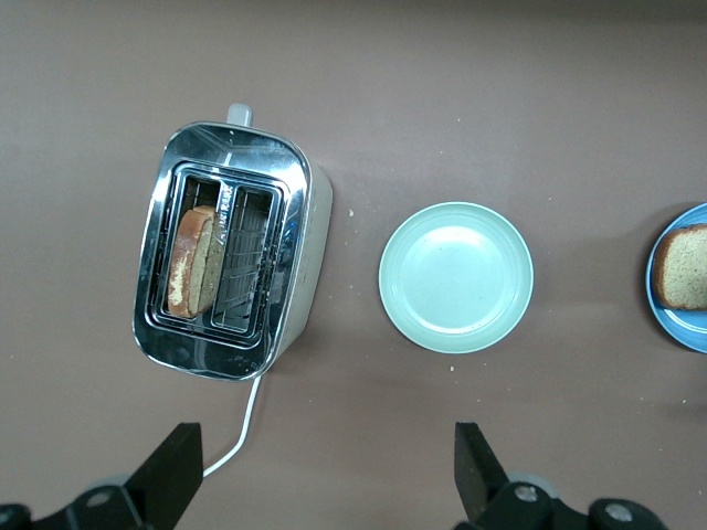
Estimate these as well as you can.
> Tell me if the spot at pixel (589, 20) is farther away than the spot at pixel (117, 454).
no
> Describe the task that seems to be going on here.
Slices of bread seem to be getting moved between a toaster and plates.
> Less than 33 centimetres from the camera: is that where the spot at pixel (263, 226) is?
no
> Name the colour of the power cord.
The cord is white.
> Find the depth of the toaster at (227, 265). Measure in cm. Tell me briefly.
Depth: 43.3 centimetres.
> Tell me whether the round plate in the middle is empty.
Yes, it's empty.
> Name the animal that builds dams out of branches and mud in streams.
The beaver builds dams out of branches and mud.
